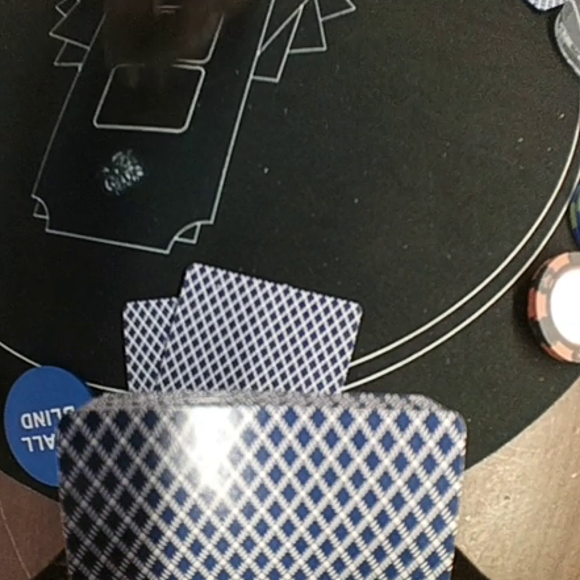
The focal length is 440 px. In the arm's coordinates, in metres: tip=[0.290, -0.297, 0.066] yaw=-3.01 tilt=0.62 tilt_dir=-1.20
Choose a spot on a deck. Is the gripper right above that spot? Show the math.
Deck: pixel (265, 489)
Where the gripper would land: (260, 521)
Gap right in the image ≈ 0.007 m
Gap up in the image ≈ 0.018 m
Image right, in the arm's axes = (cos(yaw), sin(yaw)) = (cos(-3.01), sin(-3.01)) = (-0.991, -0.131)
Image up, in the arm's axes = (-sin(yaw), cos(yaw)) = (0.131, -0.991)
Move = gap right * image right + gap up * image up = 0.007 * (-0.991, -0.131) + 0.018 * (0.131, -0.991) = (-0.005, -0.019) m
Target = tip + move = (0.290, -0.297) + (-0.005, -0.019) = (0.285, -0.316) m
Distance to move = sqrt((-0.005)^2 + (-0.019)^2) = 0.01965 m
Lined up (within 0.02 m)? 0.01965 < 0.02, so yes
